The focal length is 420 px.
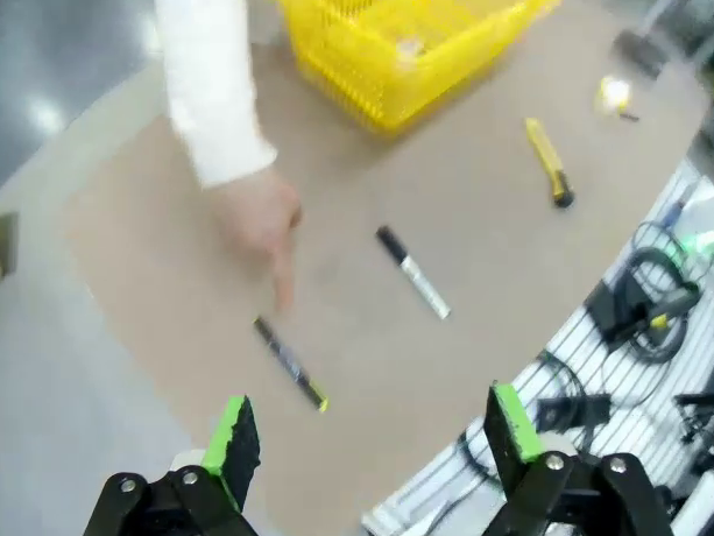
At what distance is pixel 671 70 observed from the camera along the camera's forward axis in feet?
2.18

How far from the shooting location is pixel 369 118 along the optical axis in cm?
53.9

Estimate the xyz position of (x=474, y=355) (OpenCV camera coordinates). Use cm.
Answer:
(14.3, 10.7, 49.2)

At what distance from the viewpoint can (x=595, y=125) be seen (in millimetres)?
594

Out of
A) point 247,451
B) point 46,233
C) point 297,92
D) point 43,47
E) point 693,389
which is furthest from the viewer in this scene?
point 43,47

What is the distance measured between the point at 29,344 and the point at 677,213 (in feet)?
6.77

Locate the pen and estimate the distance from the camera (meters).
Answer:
(291, 365), 0.473 meters

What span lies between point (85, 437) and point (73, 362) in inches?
10.80

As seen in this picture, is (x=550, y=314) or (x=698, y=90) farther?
(x=698, y=90)

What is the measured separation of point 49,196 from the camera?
1388 mm

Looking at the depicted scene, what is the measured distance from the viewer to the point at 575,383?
615 mm

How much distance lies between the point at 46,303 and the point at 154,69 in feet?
3.57

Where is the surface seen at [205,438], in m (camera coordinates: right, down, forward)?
(-0.180, 0.202, 0.449)

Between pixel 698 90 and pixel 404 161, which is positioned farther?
pixel 698 90

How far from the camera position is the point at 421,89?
44.9 cm

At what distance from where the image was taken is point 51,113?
1485mm

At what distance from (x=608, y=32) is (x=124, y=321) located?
101.3cm

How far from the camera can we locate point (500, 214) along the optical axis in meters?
0.54
